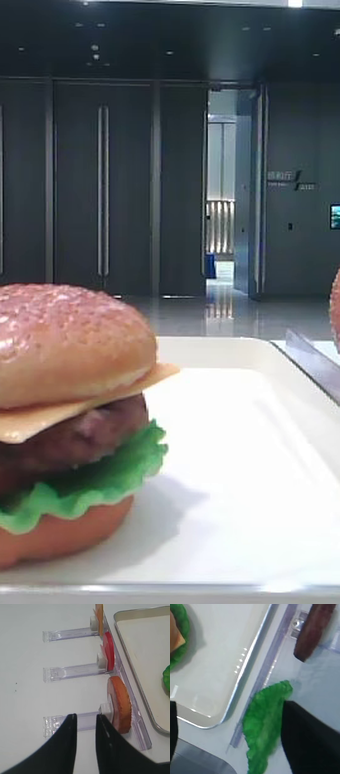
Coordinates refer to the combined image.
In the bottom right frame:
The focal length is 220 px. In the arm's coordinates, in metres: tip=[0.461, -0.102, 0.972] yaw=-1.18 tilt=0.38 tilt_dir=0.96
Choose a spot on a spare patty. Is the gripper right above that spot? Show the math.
Spare patty: at (315, 618)
Spot straight below the gripper: (257, 679)
Error right in the image ≈ 0.058 m
Error up in the image ≈ 0.066 m
Image right, in the arm's axes = (cos(yaw), sin(yaw)) = (cos(-1.18), sin(-1.18)) = (0.381, -0.925)
Image up, in the arm's axes = (-sin(yaw), cos(yaw)) = (0.925, 0.381)
Move = error right × image right + error up × image up = 0.058 × (0.381, -0.925) + 0.066 × (0.925, 0.381) = (0.083, -0.029) m
Target = tip + move = (0.461, -0.102) + (0.083, -0.029) = (0.544, -0.131) m
Distance to move = √(0.083² + (-0.029)²) = 0.088 m
Lined up (within 0.02 m)? 0.088 ≥ 0.02, so no
